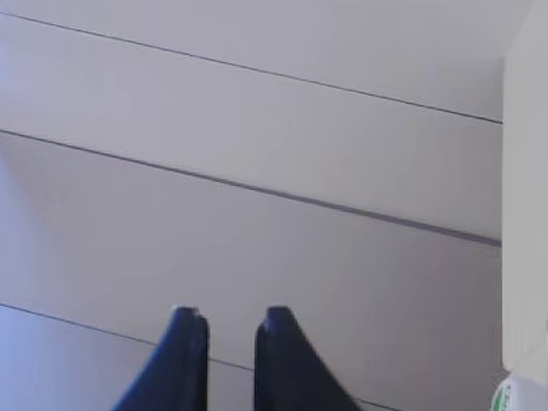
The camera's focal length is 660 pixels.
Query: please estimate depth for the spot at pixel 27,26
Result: 4.5 ft
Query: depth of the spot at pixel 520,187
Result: 3.2 ft
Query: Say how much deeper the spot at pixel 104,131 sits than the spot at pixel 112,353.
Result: 0.7 ft
